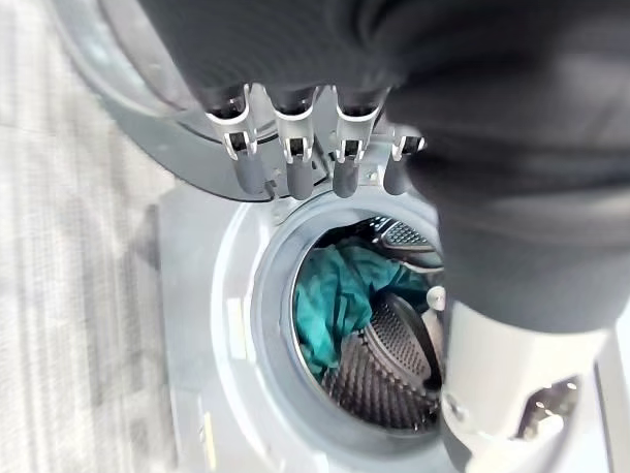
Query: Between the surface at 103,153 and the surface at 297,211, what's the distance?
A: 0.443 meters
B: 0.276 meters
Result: A: 0.443 meters
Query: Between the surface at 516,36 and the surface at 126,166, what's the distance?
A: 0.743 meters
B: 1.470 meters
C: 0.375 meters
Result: A: 0.743 meters
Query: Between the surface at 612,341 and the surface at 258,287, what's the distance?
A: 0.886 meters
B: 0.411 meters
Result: B: 0.411 meters
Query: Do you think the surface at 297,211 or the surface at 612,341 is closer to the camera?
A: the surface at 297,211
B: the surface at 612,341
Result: B: the surface at 612,341
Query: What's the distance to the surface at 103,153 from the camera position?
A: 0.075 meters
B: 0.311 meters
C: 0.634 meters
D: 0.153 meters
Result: C: 0.634 meters
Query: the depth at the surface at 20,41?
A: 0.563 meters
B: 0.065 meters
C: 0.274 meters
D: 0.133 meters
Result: A: 0.563 meters
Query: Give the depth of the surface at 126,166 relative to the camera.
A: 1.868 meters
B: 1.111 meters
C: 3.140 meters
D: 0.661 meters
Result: D: 0.661 meters
